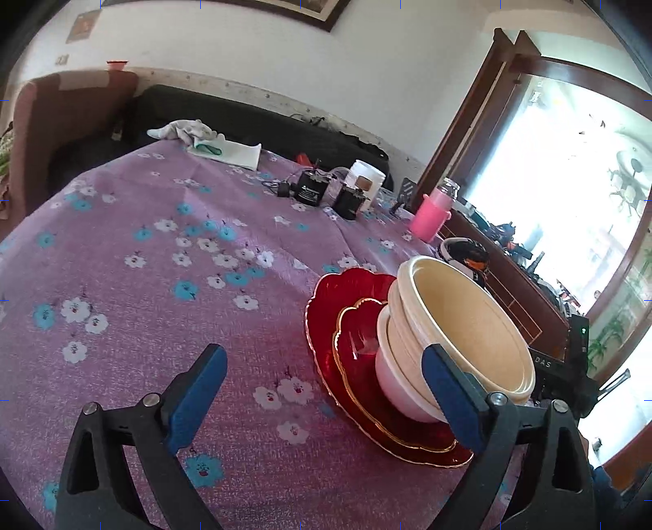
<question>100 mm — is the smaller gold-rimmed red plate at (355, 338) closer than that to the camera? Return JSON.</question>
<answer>{"answer": false}</answer>
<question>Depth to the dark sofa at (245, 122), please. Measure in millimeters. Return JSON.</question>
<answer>{"answer_mm": 1249}</answer>
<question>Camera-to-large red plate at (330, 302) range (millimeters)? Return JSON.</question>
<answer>{"answer_mm": 206}</answer>
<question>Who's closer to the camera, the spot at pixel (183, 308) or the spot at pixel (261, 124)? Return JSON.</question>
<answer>{"answer": "spot at pixel (183, 308)"}</answer>
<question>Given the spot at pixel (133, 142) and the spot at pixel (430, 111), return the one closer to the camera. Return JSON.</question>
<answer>{"answer": "spot at pixel (133, 142)"}</answer>
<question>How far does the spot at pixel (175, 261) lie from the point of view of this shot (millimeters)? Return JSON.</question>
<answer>{"answer_mm": 206}</answer>
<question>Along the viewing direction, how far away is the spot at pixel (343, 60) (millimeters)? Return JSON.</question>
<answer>{"answer_mm": 1242}</answer>
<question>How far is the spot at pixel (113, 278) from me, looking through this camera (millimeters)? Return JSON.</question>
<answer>{"answer_mm": 152}</answer>
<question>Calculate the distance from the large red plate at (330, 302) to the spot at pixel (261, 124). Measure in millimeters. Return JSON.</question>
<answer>{"answer_mm": 1475}</answer>
